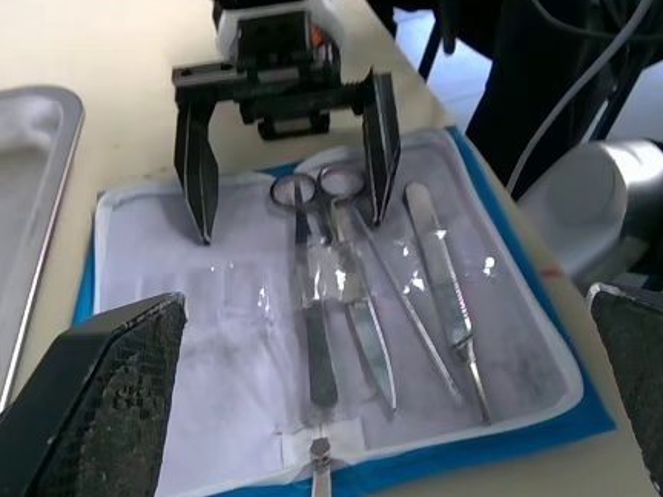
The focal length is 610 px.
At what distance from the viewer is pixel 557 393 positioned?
19.8cm

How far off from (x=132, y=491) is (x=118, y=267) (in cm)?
20.9

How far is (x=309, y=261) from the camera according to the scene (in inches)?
10.17

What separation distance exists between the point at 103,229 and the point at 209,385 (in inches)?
4.28

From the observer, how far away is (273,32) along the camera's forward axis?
10.64 inches

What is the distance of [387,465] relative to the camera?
0.192 m

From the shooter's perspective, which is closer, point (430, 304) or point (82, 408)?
point (82, 408)

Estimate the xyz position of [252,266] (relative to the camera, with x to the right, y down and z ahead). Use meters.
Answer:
(-0.034, 0.008, 0.261)

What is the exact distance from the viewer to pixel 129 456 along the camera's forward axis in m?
0.075

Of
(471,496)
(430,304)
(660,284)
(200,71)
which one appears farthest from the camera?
(660,284)

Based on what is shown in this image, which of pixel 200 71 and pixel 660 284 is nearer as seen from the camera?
pixel 200 71

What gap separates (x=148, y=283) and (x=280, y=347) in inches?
2.87

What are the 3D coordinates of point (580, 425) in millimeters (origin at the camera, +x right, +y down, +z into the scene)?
(80, 57, 191)

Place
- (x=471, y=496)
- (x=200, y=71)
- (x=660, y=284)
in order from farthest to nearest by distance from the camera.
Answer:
(x=660, y=284) > (x=200, y=71) > (x=471, y=496)

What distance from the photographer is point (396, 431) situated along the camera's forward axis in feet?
0.652

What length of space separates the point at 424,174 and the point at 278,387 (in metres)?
0.126

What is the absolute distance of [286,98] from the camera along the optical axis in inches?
11.44

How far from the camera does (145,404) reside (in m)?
0.081

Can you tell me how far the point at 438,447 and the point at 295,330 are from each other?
7.1 centimetres

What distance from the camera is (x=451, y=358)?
214 mm

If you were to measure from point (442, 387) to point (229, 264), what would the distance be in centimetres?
10.8

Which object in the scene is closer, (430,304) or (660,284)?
(430,304)

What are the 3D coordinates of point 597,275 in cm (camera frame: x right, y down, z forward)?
(19.7, 2.0, 44.4)
